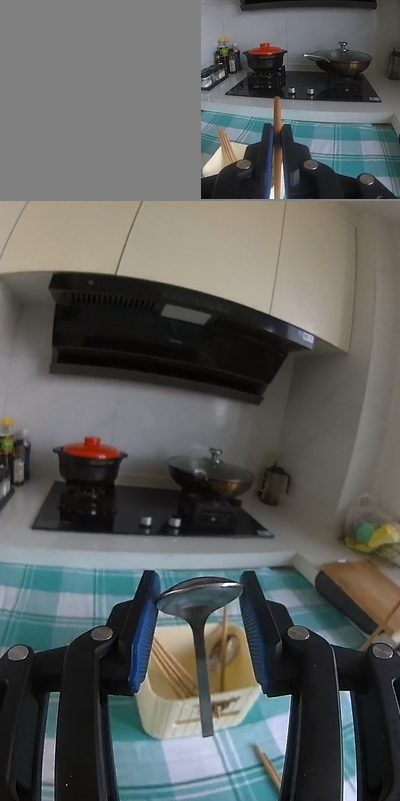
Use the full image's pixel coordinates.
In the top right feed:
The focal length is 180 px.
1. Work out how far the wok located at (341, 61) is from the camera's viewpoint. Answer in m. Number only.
0.799
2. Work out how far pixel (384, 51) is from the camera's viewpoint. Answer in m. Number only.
1.121
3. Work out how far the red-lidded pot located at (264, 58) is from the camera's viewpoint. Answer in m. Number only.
0.902
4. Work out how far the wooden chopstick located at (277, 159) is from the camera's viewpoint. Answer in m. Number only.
0.119
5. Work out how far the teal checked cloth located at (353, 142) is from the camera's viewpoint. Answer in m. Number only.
0.618
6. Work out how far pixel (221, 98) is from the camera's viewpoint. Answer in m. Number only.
0.809
